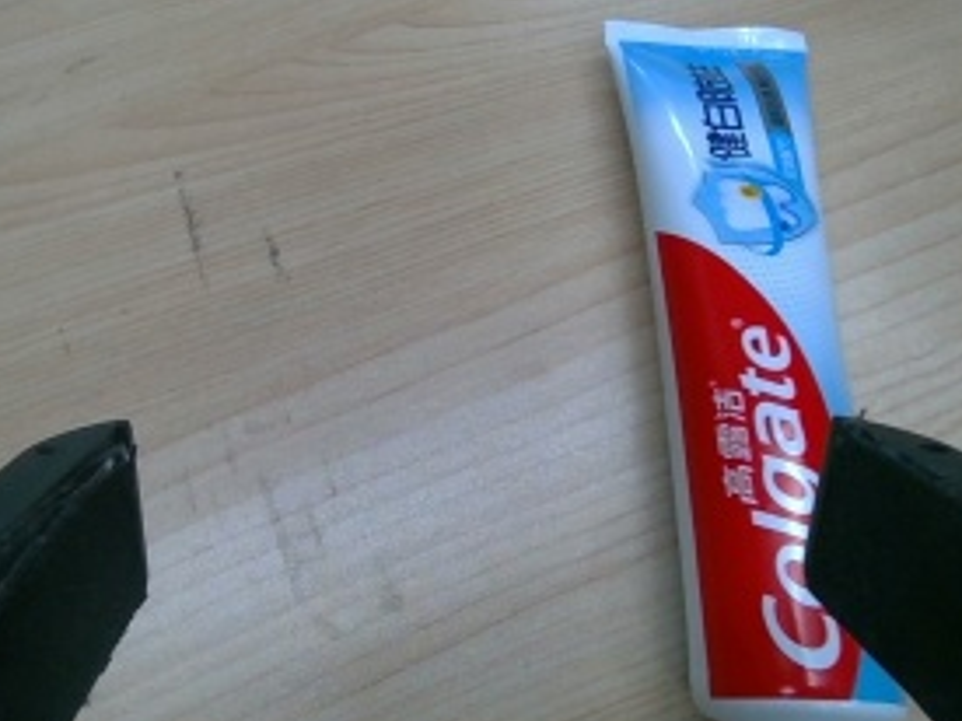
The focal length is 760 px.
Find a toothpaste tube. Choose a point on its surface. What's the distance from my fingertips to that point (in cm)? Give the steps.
Where the fingertips would meet: at (461, 453), depth: about 11.2 cm
Toothpaste tube: at (792, 684), depth: about 14.6 cm
Ahead = object depth - fingertip depth = 14.6 - 11.2 = 3.4 cm
Right of the fingertips: about 6.8 cm
Down from the fingertips: about 4.7 cm
Straight-line distance = sqrt(ahead^2 + right^2 + down^2) = sqrt(3.4^2 + 6.8^2 + 4.7^2) = 8.9 cm
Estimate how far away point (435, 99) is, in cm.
22.8
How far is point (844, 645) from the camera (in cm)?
14.6
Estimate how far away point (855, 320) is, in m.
0.196
